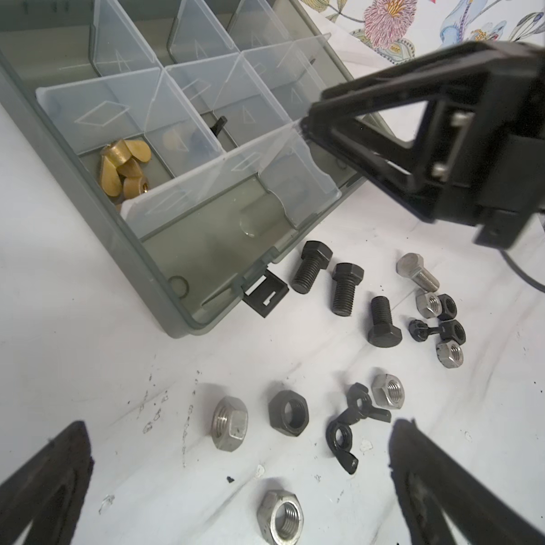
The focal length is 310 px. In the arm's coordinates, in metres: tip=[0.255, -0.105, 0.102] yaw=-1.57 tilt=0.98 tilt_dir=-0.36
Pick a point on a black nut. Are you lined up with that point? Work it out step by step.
Black nut: pixel (286, 424)
Spot straight below the gripper: (159, 429)
Offset right in the image ≈ 0.077 m
Offset up in the image ≈ 0.000 m
Image right, in the arm's axes = (cos(yaw), sin(yaw)) = (cos(-1.57), sin(-1.57)) = (0.001, -1.000)
Image up, in the arm's axes = (-sin(yaw), cos(yaw)) = (1.000, 0.001)
Move = offset right × image right + offset up × image up = 0.077 × (0.001, -1.000) + 0.000 × (1.000, 0.001) = (0.000, -0.077) m
New position = tip + move = (0.255, -0.105) + (0.000, -0.077) = (0.255, -0.182) m
Distance to move = √(0.000² + (-0.077)²) = 0.077 m
Lined up (within 0.02 m)? 0.077 ≥ 0.02, so no
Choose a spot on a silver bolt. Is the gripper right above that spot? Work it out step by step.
Silver bolt: pixel (410, 264)
Spot straight below the gripper: (159, 429)
Offset right in the image ≈ 0.243 m
Offset up in the image ≈ 0.138 m
Image right, in the arm's axes = (cos(yaw), sin(yaw)) = (cos(-1.57), sin(-1.57)) = (0.001, -1.000)
Image up, in the arm's axes = (-sin(yaw), cos(yaw)) = (1.000, 0.001)
Move = offset right × image right + offset up × image up = 0.243 × (0.001, -1.000) + 0.138 × (1.000, 0.001) = (0.138, -0.243) m
New position = tip + move = (0.255, -0.105) + (0.138, -0.243) = (0.393, -0.348) m
Distance to move = √(0.138² + (-0.243)²) = 0.279 m
Lined up (within 0.02 m)? 0.279 ≥ 0.02, so no
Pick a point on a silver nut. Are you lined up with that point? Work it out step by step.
Silver nut: pixel (280, 513)
Spot straight below the gripper: (159, 429)
Offset right in the image ≈ 0.074 m
Offset up in the image ≈ -0.044 m
Image right, in the arm's axes = (cos(yaw), sin(yaw)) = (cos(-1.57), sin(-1.57)) = (0.001, -1.000)
Image up, in the arm's axes = (-sin(yaw), cos(yaw)) = (1.000, 0.001)
Move = offset right × image right + offset up × image up = 0.074 × (0.001, -1.000) + (-0.044) × (1.000, 0.001) = (-0.044, -0.074) m
New position = tip + move = (0.255, -0.105) + (-0.044, -0.074) = (0.211, -0.179) m
Distance to move = √((-0.044)² + (-0.074)²) = 0.086 m
Lined up (within 0.02 m)? 0.086 ≥ 0.02, so no
